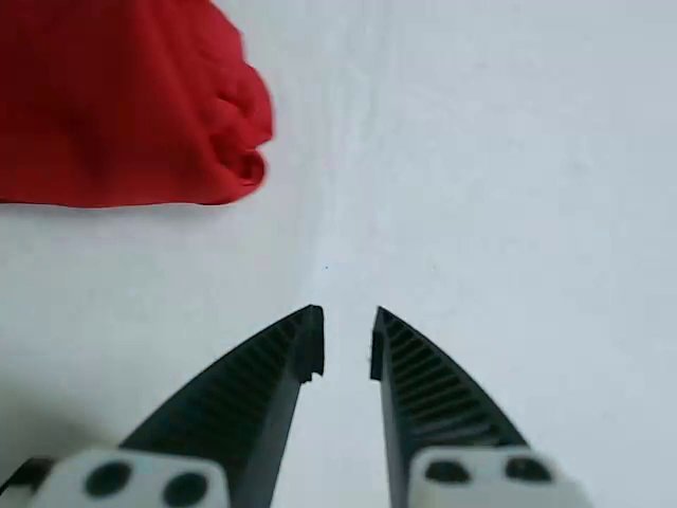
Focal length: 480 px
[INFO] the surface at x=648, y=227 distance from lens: 27.4 cm.
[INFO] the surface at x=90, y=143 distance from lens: 19.9 cm.
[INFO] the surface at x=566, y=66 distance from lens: 25.2 cm.
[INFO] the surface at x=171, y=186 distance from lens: 20.8 cm.
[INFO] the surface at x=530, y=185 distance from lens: 25.7 cm.
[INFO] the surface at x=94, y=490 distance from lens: 7.0 cm.
